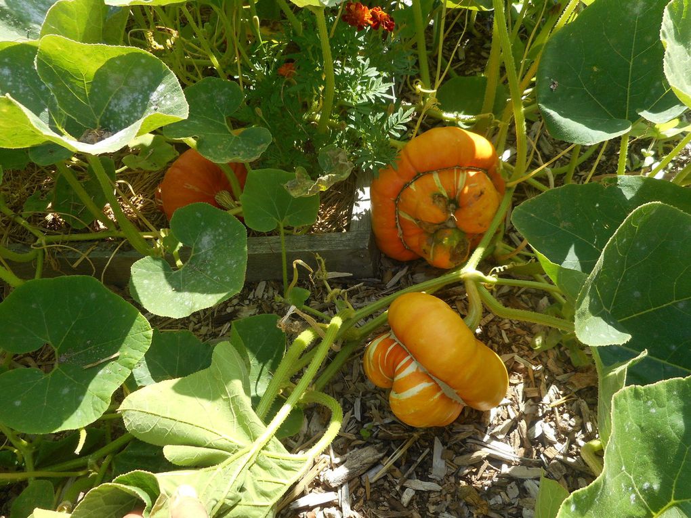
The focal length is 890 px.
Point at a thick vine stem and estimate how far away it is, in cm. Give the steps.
Pixel: (326, 69)
Opposite edges: (322, 7), (325, 131)
Size in the image = √((325 - 322)² + (131 - 7)²) = 124 px
Actual size ≈ 17.8 cm
Distance = focal length × actual size / size in the image = 890 × 17.8 / 124 = 127.8 cm
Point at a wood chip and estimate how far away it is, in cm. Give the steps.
Pixel: (352, 466)
Opposite edges: (324, 483), (381, 449)
Size in the image = √((381 - 324)² + (483 - 449)²) = 66 px
Actual size ≈ 9.6 cm
Distance = focal length × actual size / size in the image = 890 × 9.6 / 66 = 129.5 cm
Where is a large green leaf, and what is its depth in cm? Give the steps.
Pixel: (200, 267)
Opposite edges: (148, 309), (238, 221)
Size in the image = √((238 - 148)² + (309 - 221)²) = 126 px
Actual size ≈ 17.2 cm
Distance = focal length × actual size / size in the image = 890 × 17.2 / 126 = 121.5 cm
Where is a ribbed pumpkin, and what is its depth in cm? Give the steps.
Pixel: (437, 197)
Opposite edges: (391, 256), (482, 137)
Size in the image = √((482 - 391)² + (256 - 137)²) = 150 px
Actual size ≈ 23.4 cm
Distance = focal length × actual size / size in the image = 890 × 23.4 / 150 = 138.8 cm
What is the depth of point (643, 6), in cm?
122.7
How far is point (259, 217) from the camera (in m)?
1.33
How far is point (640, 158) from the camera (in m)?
1.57
